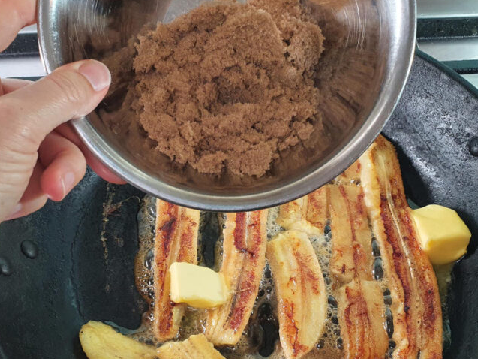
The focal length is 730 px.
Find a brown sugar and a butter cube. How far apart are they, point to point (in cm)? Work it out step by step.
Brown sugar: at (230, 82), depth: about 31.8 cm
Butter cube: at (441, 233), depth: about 40.6 cm
Offset in the image plane: about 13.5 cm
Depth offset = 40.6 - 31.8 = 8.8 cm
Total distance = sqrt(offset in the image plane^2 + depth offset^2) = sqrt(13.5^2 + 8.8^2) = 16.1 cm
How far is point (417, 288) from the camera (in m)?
0.406
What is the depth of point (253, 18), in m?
0.322
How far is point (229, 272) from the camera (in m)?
0.407
